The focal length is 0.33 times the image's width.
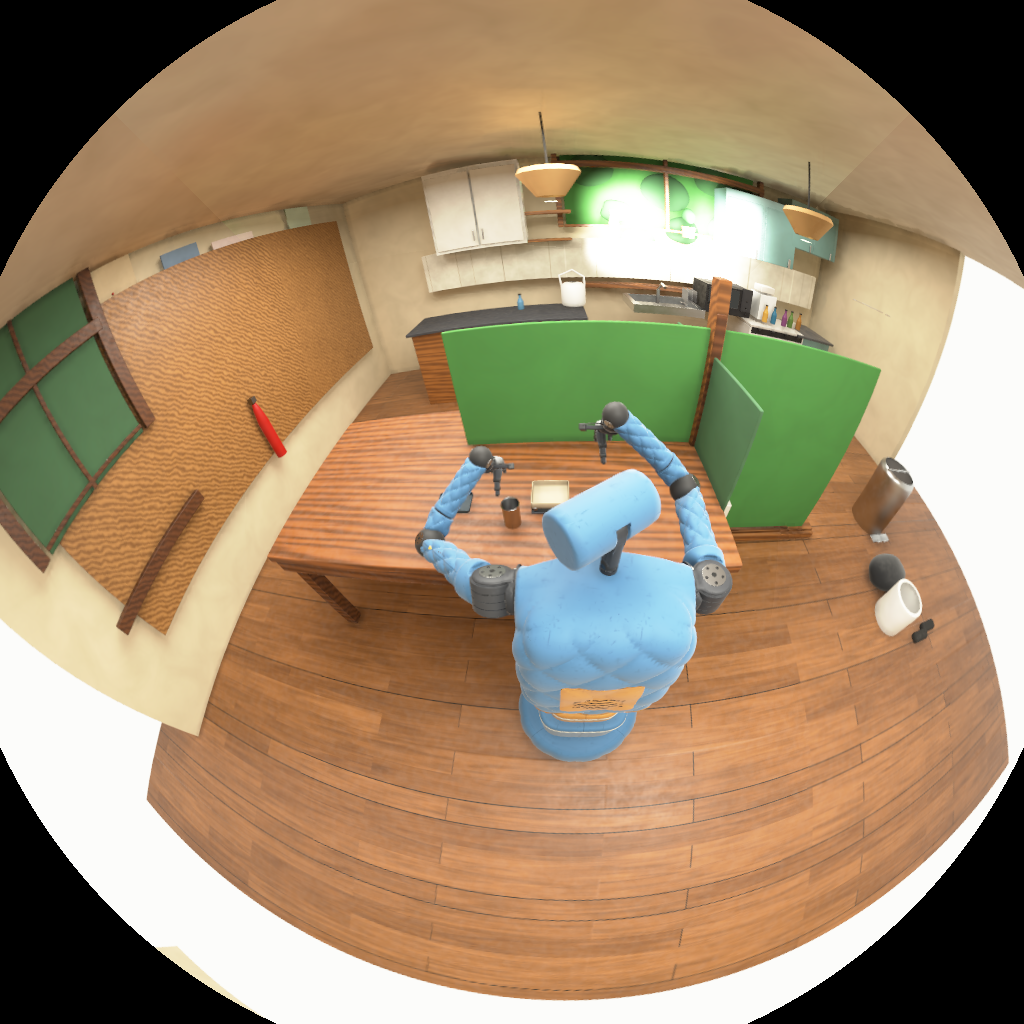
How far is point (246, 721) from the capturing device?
4.789ft

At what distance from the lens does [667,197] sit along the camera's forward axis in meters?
2.321

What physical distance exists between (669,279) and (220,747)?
6.092m

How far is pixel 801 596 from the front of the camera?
163.1cm

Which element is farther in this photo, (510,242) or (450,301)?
(450,301)

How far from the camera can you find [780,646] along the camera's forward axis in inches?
57.69

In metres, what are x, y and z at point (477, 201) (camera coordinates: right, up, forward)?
(-0.352, 3.169, 2.430)

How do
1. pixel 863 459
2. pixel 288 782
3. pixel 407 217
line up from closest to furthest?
pixel 288 782, pixel 863 459, pixel 407 217

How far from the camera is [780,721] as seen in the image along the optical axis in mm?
1181

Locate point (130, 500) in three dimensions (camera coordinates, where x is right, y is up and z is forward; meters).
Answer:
(-2.269, 0.068, 1.089)

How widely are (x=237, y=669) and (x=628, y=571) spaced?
2.687 metres

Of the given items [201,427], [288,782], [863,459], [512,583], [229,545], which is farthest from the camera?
[863,459]

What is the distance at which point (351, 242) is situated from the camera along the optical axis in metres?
3.083

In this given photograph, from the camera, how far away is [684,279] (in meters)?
3.017

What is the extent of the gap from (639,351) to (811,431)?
1.166 m

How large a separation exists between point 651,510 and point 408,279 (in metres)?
4.524

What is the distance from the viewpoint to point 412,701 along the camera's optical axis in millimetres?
1596

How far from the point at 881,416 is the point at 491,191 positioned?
4.925 metres

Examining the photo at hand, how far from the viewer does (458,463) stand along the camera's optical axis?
1.629 metres

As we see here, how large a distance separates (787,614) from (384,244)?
5.486 meters

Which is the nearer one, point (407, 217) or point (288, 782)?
point (288, 782)

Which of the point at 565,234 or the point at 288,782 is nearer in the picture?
the point at 288,782

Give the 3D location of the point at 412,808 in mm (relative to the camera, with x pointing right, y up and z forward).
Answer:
(-495, -1476, 1184)
